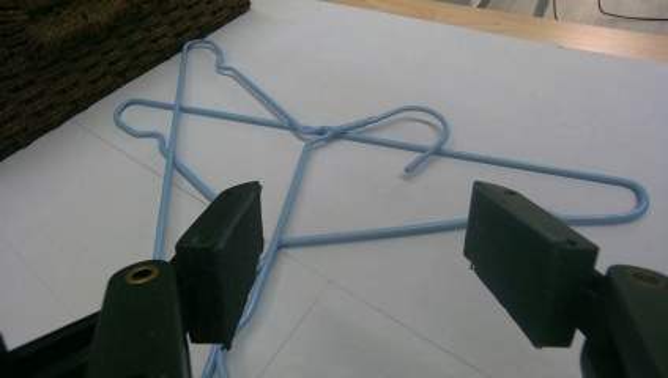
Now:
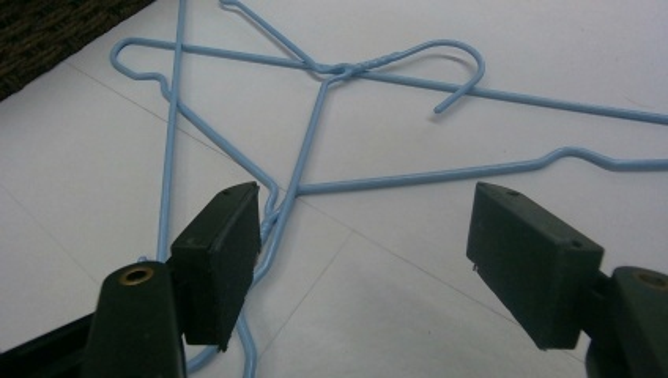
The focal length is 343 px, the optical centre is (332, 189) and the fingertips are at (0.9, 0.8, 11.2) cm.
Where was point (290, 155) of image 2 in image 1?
[274, 209]
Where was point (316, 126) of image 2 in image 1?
[299, 183]
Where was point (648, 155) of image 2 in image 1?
[591, 210]
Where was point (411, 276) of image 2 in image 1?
[382, 324]
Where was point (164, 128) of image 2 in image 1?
[160, 183]
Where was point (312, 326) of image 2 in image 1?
[289, 373]
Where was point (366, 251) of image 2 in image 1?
[341, 300]
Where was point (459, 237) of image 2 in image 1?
[427, 286]
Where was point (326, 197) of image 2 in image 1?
[306, 250]
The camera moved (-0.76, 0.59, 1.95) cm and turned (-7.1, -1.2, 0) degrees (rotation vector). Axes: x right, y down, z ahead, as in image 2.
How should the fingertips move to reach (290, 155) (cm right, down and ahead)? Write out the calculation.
In image 1: (274, 209)
Lens distortion: small, but there's too little parallax to triangulate reliably
Depth ≈ 19.9 cm
Right of the camera = (x − centre x) × depth ÷ focal length = (290 − 332) × 19.9 ÷ 343 = -2.4 cm
Down from the camera = (y − centre y) × depth ÷ focal length = (155 − 189) × 19.9 ÷ 343 = -2.0 cm
From the fingertips = (right, down, depth) − fingertips = (-2.4, -2.0, 19.9) − (0.9, 0.8, 11.2) = (-3.3, -2.8, 8.7) cm
Would the fingertips close on that exact spot? no
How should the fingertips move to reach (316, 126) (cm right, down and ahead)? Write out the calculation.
In image 1: (299, 183)
Lens distortion: small, but there's too little parallax to triangulate reliably
Depth ≈ 20.9 cm
Right of the camera = (x − centre x) × depth ÷ focal length = (316 − 332) × 20.9 ÷ 343 = -1.0 cm
Down from the camera = (y − centre y) × depth ÷ focal length = (126 − 189) × 20.9 ÷ 343 = -3.8 cm
From the fingertips = (right, down, depth) − fingertips = (-1.0, -3.8, 20.9) − (0.9, 0.8, 11.2) = (-1.9, -4.6, 9.7) cm
Would the fingertips close on that exact spot? no
